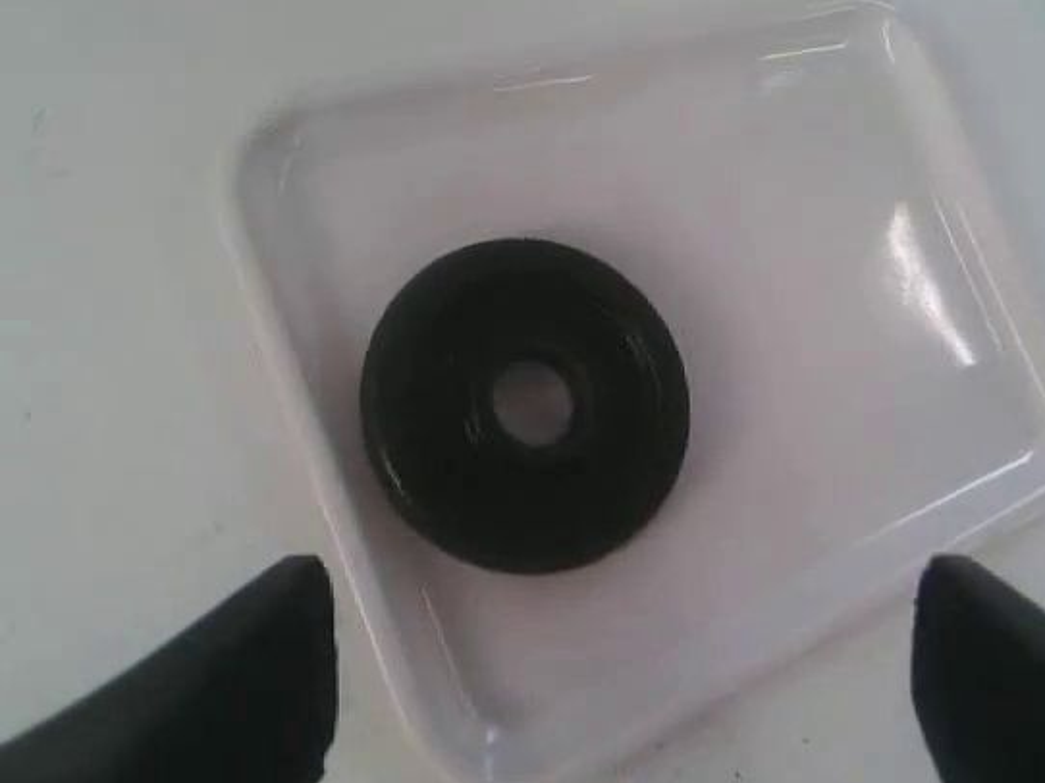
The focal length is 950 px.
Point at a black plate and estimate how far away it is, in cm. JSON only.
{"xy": [525, 404], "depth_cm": 28.7}
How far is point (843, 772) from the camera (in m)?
0.30
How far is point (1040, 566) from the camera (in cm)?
34.9
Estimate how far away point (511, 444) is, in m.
0.28
